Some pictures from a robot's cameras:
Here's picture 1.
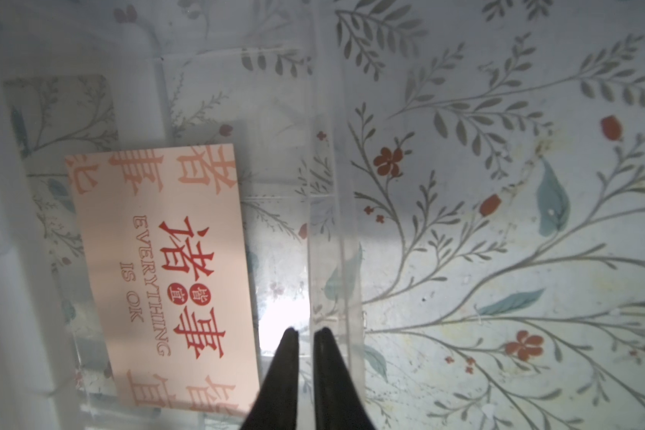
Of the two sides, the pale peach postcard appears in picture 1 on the left.
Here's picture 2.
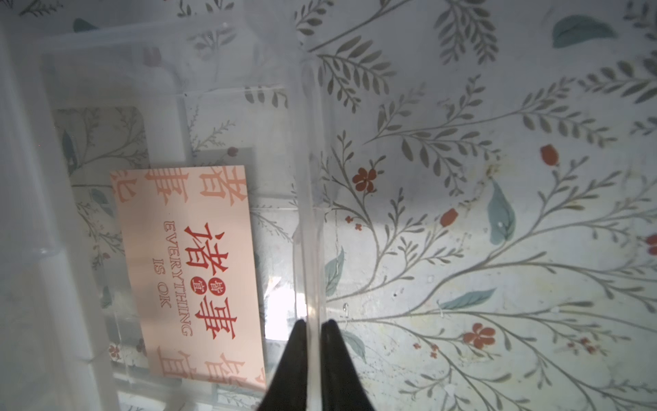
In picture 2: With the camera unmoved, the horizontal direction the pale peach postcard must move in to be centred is right.
